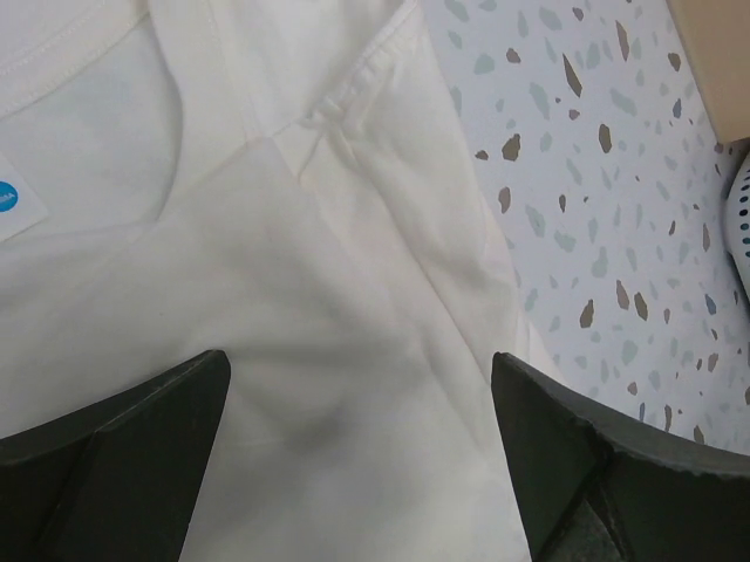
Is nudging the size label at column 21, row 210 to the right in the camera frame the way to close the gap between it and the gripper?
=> yes
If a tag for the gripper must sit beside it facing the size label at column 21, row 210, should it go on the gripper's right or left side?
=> left
